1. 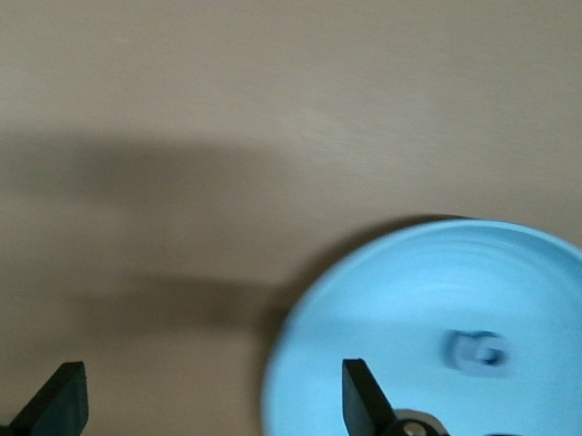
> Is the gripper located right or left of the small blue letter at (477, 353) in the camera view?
left
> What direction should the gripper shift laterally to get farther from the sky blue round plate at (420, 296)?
left
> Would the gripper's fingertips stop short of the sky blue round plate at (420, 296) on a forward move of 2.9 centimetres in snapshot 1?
Yes
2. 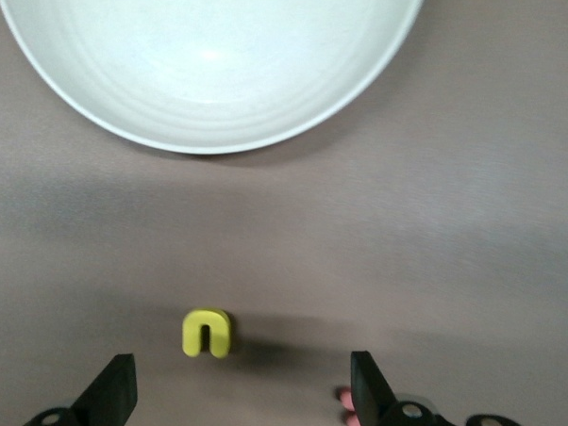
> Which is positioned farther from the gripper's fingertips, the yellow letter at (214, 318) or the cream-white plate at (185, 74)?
cream-white plate
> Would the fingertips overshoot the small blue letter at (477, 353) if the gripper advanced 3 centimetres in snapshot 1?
No
